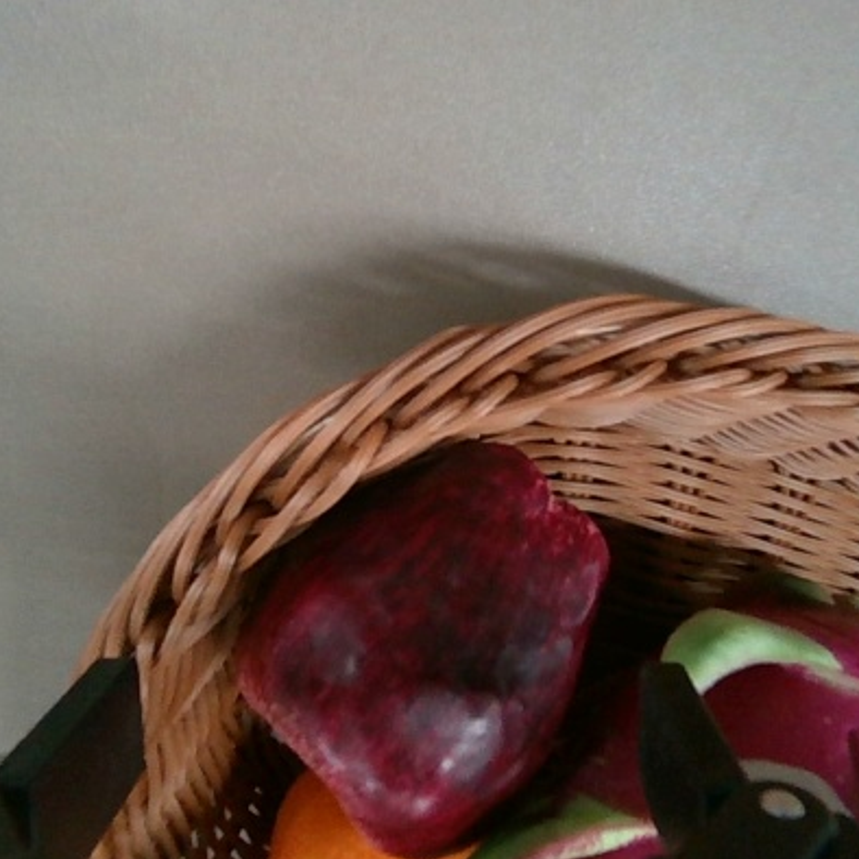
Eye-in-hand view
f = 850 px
<question>Figure out the distance from the fingertips to the apple seen at 424,635. [millimeters] No need to be exact. Format: JSON</question>
<answer>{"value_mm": 19}</answer>
